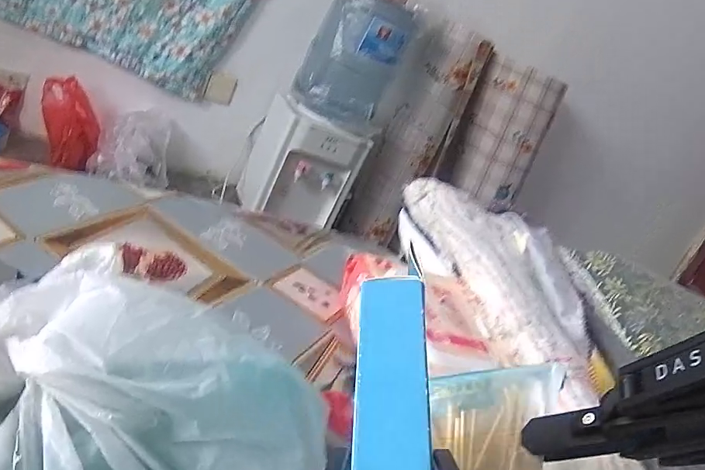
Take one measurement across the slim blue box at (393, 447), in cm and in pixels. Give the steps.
True span ≈ 1.9 cm
Edges: (351, 447), (431, 447)
Span in pixels = 431 − 351 = 80 px
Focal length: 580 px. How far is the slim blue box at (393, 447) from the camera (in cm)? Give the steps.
Distance = focal length × true span ÷ span in pixels = 580 × 1.9 ÷ 80 = 13.8 cm
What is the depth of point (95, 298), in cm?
18.5
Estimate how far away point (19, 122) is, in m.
1.387
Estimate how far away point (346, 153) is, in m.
1.510
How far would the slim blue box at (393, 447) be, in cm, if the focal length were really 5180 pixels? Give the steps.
Distance = focal length × true span ÷ span in pixels = 5180 × 1.9 ÷ 80 = 123.0 cm
